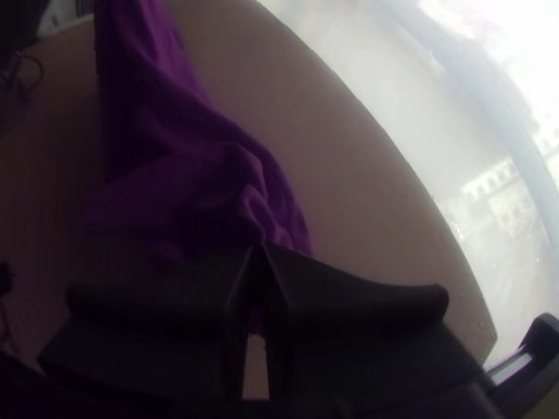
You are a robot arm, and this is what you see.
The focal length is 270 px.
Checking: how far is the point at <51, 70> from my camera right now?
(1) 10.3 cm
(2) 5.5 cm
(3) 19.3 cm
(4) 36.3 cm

4

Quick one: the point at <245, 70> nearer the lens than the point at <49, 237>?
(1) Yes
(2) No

2

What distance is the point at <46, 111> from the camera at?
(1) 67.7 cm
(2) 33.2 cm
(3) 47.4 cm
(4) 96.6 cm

2

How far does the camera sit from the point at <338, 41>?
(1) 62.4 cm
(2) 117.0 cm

1

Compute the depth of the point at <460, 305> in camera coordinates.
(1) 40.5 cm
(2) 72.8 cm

1

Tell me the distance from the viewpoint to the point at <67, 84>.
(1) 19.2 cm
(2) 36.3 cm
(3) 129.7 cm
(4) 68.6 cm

2

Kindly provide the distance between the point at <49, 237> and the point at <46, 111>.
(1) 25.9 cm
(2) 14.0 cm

1

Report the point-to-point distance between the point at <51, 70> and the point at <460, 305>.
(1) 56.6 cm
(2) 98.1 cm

2

